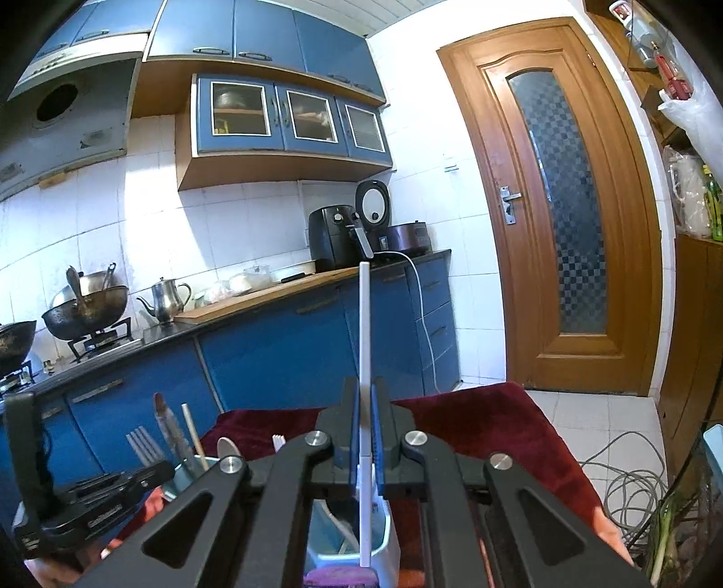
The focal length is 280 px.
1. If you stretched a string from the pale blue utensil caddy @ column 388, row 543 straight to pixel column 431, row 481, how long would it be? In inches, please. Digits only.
5.4
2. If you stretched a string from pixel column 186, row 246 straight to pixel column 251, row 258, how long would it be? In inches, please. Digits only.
12.4
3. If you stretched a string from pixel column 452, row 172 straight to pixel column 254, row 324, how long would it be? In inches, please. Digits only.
47.2
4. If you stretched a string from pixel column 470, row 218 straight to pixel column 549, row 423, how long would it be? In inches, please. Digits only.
47.1
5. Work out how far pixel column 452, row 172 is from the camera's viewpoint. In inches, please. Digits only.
48.8
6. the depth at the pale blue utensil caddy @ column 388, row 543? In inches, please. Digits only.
5.5
